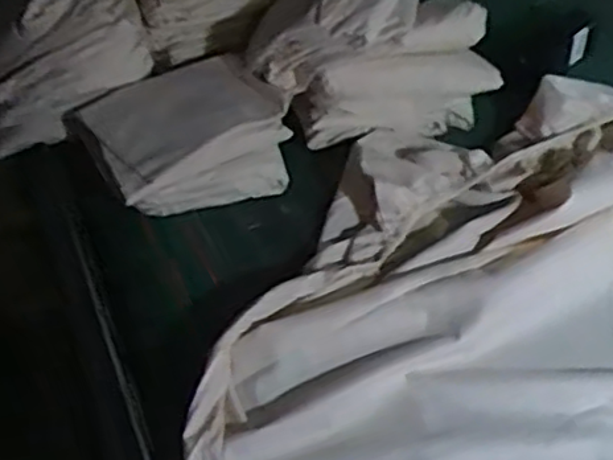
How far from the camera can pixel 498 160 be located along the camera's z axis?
0.94 meters

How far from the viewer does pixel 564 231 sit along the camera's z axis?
33.18 inches

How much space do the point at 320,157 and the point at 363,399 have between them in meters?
0.38

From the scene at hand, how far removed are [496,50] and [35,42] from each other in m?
0.67

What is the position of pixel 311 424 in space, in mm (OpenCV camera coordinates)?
(4, 183, 735)

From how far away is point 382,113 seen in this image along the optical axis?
99.3cm

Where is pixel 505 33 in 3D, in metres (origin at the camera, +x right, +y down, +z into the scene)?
(0.294, -0.290, 1.176)

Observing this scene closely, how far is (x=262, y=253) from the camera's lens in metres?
0.93

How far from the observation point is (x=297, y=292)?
827 mm

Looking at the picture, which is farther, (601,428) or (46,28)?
(46,28)

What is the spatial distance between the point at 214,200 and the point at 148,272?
0.14 metres

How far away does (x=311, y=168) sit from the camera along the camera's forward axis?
1017mm

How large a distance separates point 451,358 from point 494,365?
4.1cm

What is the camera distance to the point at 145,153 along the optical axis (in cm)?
94.9

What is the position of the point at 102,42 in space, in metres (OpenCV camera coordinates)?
(-0.269, -0.246, 1.020)

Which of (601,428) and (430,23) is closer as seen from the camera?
(601,428)

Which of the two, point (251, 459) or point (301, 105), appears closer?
point (251, 459)

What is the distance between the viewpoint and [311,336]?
2.578ft

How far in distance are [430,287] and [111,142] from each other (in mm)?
425

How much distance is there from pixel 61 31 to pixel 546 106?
0.62 meters

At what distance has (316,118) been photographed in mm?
1015
